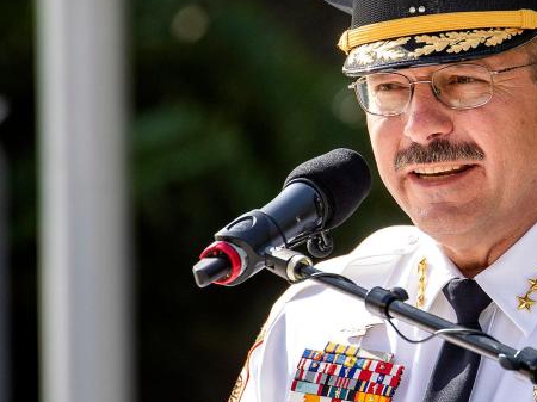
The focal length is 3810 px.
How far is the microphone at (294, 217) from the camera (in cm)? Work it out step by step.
Edge pixels: (199, 288), (361, 155)
True size parallel to the image plane ≈ 25.4 cm
Size in the image = √((361 - 199)² + (288 - 155)²) = 210 px
Distance = focal length · true size / size in the image = 3810 · 25.4 / 210 = 460.8 cm
